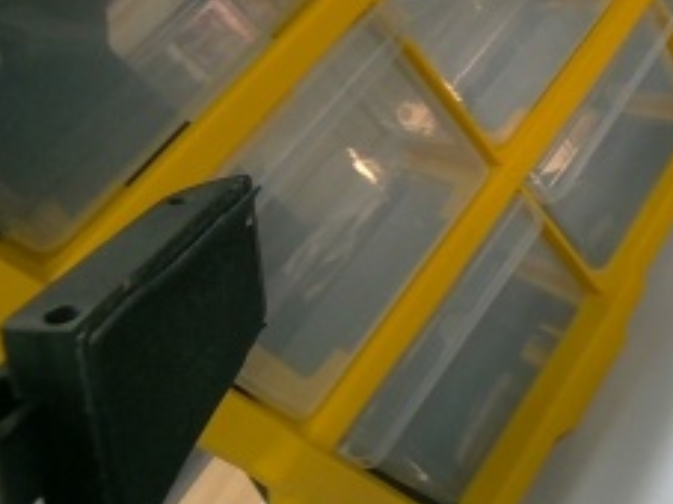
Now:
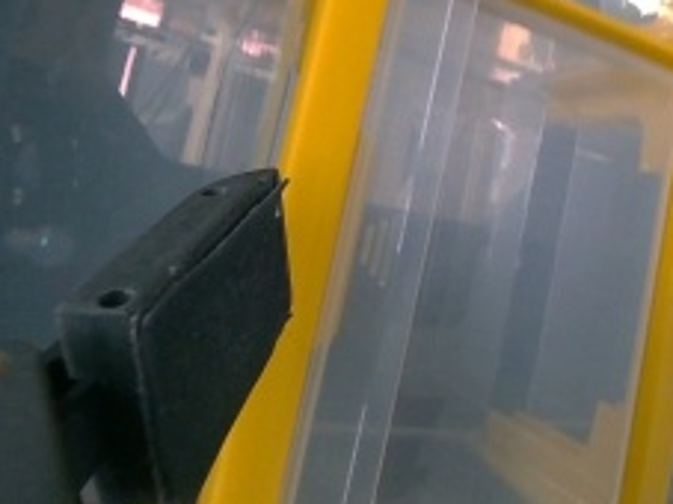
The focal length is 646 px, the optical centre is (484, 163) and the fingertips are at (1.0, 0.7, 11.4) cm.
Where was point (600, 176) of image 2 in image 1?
[412, 205]
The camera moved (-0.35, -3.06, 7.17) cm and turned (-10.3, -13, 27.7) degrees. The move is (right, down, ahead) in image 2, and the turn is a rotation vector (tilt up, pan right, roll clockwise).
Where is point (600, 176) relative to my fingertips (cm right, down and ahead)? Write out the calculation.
Match in image 1: (412, 205)
Lens distortion: small
With the camera's turn undone = (412, 205) rotated by (10.3, 13, -27.7) degrees = (554, 86)
Disparity in y = 86 - 176 = -90 px
Pixels from centre = 86 - 163 = -77 px
Depth = (focal length * move down - pixels from centre * move ahead) / disparity = (646 * (-3.06) - (-77) * 7.17) / (-90) = (-1976.76 - (-552.09)) / (-90) = -1424.67 / (-90) = 15.8 cm
Right of the camera = (x - centre x) * depth / focal length = (600 - 484) * 15.8 / 646 = 2.8 cm
Down from the camera = (y - centre y) * depth / focal length = (176 - 163) * 15.8 / 646 = 0.3 cm
From the fingertips = (right, down, depth) - fingertips = (2.8, 0.3, 15.8) - (1.0, 0.7, 11.4) = (1.8, -0.4, 4.4) cm
Is that point where the fingertips would close? no
